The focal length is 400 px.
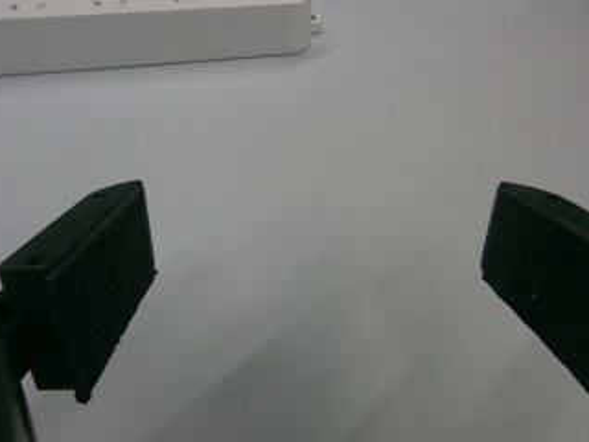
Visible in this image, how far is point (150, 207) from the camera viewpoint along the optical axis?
0.552 feet

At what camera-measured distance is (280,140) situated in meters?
0.20

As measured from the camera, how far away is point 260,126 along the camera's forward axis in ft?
0.68

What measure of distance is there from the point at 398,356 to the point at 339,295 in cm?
2.8

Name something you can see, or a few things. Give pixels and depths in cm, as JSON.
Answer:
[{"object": "power strip", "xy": [127, 32], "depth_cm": 22.0}]

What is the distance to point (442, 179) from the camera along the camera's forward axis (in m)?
0.18

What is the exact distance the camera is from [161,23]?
22.0 centimetres

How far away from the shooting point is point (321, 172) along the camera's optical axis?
0.19 metres

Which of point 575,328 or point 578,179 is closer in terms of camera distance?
point 575,328

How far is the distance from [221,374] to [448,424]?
69mm

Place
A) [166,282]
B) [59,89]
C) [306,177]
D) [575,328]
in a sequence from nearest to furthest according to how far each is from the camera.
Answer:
[575,328]
[166,282]
[306,177]
[59,89]

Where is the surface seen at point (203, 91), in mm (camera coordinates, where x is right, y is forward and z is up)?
(-52, 226, 74)

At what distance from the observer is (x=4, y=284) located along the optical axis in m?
0.06

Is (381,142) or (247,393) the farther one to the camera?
(381,142)

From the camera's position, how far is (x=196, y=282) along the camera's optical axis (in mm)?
145

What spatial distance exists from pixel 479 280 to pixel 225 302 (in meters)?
0.10

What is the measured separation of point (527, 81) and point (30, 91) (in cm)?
29.1

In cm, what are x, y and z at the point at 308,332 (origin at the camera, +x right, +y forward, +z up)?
(0.5, 13.4, -3.7)
